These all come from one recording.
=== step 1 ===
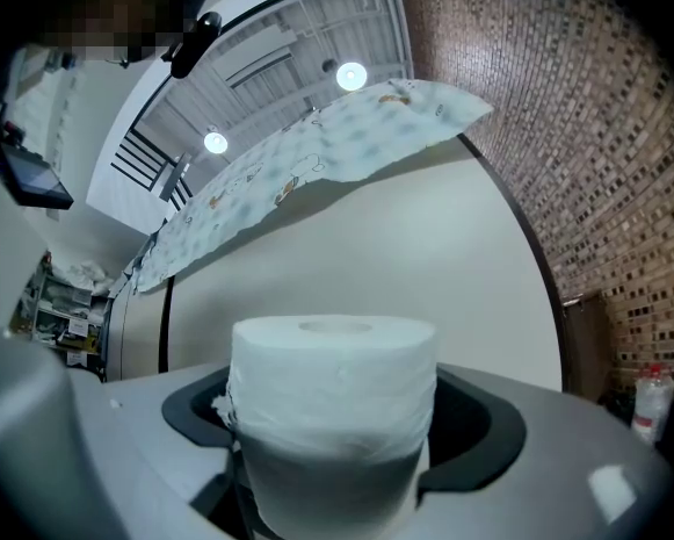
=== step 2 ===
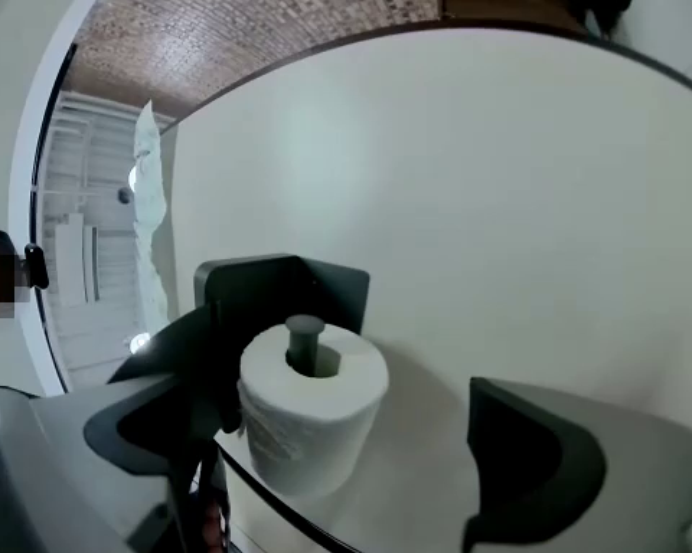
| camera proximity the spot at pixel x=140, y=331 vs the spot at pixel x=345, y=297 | spot at pixel x=345, y=297 |
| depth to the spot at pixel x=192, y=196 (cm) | 31.6 |
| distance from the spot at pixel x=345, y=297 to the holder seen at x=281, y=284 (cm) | 6.2 |
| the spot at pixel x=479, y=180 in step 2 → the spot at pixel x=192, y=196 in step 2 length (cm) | 41.4 |
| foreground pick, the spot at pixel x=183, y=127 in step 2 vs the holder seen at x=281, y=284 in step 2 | holder seen at x=281, y=284 in step 2 |
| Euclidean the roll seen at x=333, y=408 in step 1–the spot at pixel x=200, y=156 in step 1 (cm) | 469.2 |
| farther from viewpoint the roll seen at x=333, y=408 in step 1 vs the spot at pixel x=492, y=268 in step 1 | spot at pixel x=492, y=268 in step 1 |
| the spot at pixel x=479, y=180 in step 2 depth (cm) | 13.5 |
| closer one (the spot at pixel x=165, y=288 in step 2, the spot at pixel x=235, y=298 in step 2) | spot at pixel x=235, y=298 in step 2 |
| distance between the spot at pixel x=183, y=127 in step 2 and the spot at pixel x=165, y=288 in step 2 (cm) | 35.5 |
